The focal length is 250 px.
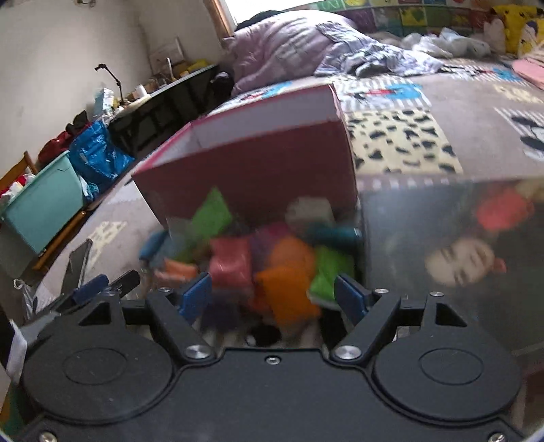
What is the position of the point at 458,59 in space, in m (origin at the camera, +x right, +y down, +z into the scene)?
(0.866, -0.749, 0.762)

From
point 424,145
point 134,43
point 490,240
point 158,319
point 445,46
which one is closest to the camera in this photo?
point 158,319

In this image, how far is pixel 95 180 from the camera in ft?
3.46

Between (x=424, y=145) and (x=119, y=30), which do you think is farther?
(x=119, y=30)

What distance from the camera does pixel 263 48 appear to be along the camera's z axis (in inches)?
42.22

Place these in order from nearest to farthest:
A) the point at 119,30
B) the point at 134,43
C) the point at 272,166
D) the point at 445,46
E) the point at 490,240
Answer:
the point at 490,240 → the point at 272,166 → the point at 445,46 → the point at 119,30 → the point at 134,43

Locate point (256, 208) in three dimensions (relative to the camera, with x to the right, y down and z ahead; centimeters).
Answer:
(-1.8, -1.2, 28.5)

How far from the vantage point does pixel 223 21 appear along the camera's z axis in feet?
4.64

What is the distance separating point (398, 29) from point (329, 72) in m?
0.80

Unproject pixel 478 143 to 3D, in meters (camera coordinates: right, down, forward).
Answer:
(0.327, -0.120, 0.290)

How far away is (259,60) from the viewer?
109.7 centimetres

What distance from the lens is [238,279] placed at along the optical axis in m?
0.21

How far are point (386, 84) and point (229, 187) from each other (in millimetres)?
636

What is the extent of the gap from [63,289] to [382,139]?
0.64m

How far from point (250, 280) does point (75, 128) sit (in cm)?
147.4

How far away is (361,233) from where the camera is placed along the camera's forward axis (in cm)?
21.2

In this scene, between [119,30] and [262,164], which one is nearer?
[262,164]

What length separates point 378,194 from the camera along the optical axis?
0.24 m

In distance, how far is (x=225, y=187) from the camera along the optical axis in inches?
10.92

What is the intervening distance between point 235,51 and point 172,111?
108.8 cm

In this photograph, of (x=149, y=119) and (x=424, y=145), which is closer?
(x=424, y=145)

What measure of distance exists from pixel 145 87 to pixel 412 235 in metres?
2.06

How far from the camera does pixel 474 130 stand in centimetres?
31.9
